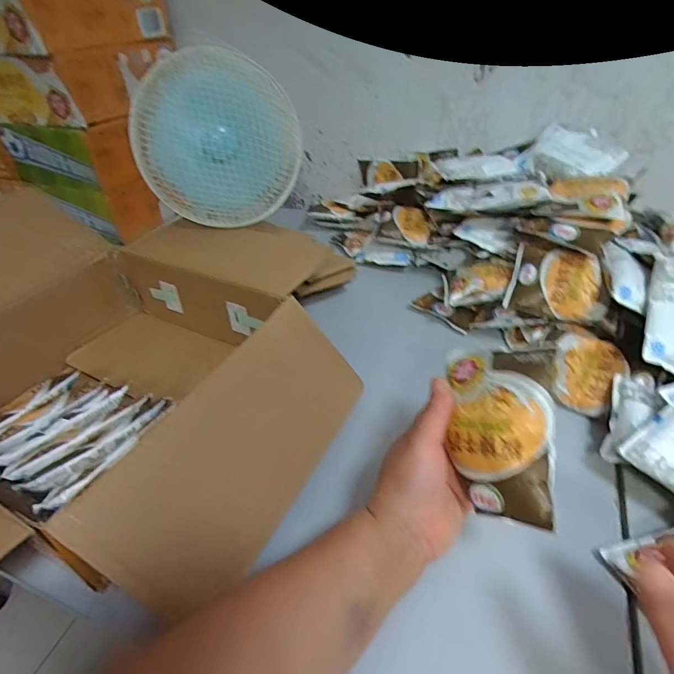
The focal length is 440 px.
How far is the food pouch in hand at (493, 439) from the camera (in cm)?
33.3
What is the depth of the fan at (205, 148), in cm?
59.9
